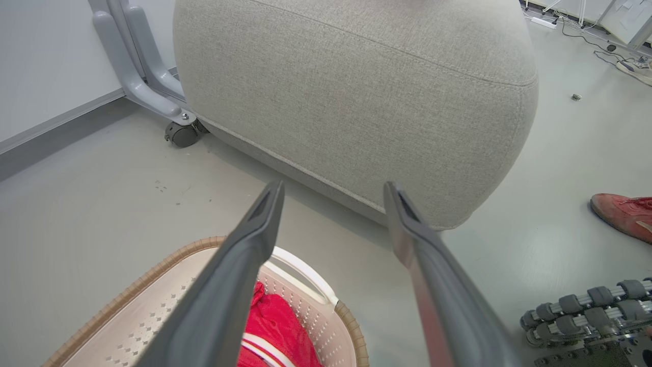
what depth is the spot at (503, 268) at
Its depth is about 48.0 cm.

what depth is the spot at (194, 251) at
Its depth is about 26.7 cm.

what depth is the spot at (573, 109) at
Its depth is about 96.0 cm.

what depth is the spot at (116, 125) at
Its depth is about 57.9 cm.

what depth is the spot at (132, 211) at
Its depth is about 44.3 cm.

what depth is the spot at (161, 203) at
Its depth is about 46.2 cm.

